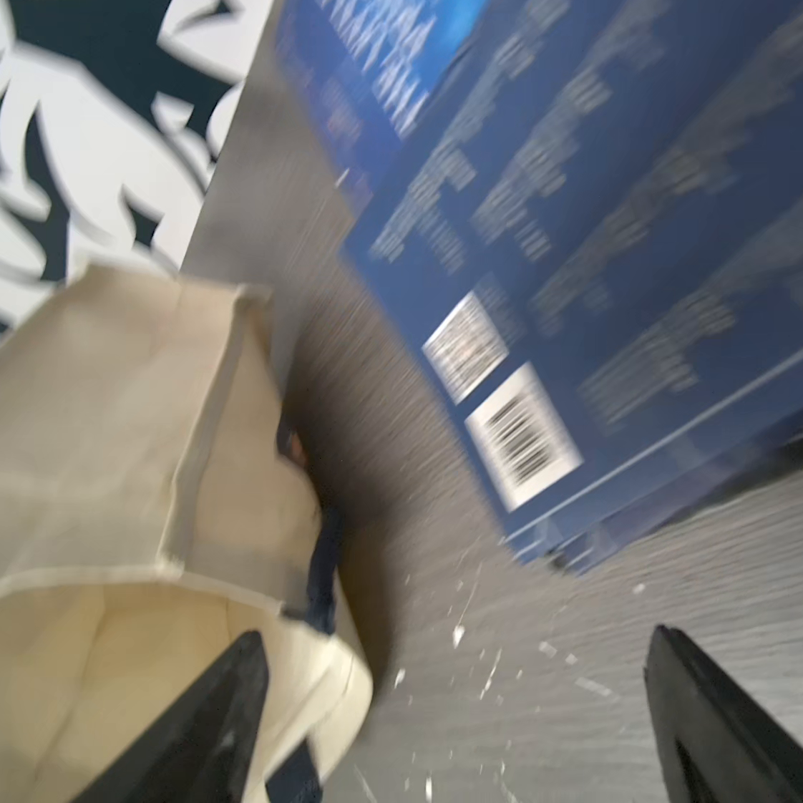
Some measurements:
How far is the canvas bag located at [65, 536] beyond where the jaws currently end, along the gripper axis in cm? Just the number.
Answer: 10.9
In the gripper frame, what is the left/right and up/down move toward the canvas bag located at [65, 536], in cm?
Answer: left by 19.3 and down by 7.8
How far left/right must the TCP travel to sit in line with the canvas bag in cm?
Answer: left by 19.3
